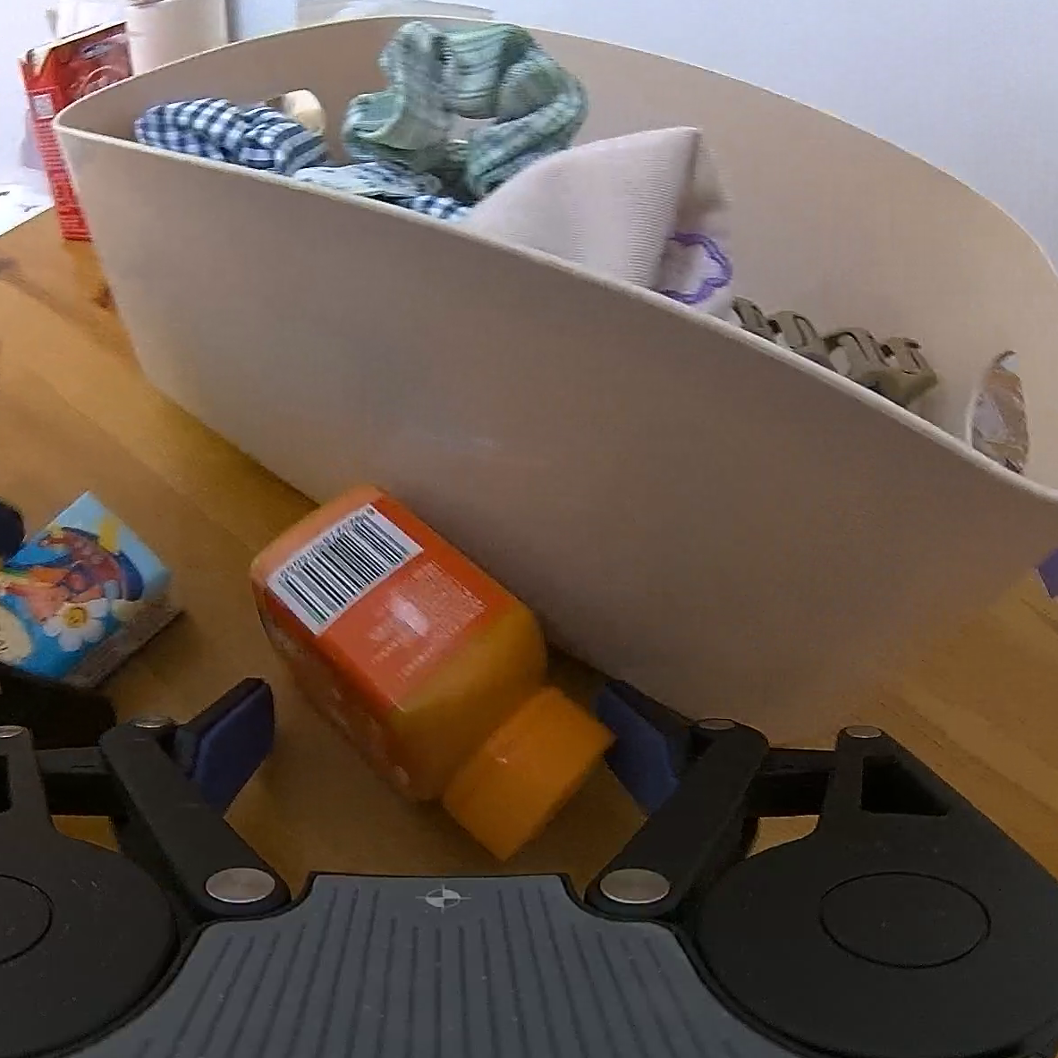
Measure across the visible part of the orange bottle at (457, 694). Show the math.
Actual size ≈ 7.5 cm
Endpoints: (296, 524), (562, 804)
Size in pixels = sqrt((562 - 296)^2 + (804 - 524)^2) = 386 px
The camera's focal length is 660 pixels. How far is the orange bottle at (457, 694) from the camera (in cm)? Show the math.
Depth = focal length * actual size / size in pixels = 660 * 7.5 / 386 = 12.8 cm
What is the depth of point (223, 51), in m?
0.198
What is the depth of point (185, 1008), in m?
0.039
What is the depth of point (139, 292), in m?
0.174
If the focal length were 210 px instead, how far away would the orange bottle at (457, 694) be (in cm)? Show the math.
Depth = focal length * actual size / size in pixels = 210 * 7.5 / 386 = 4.1 cm
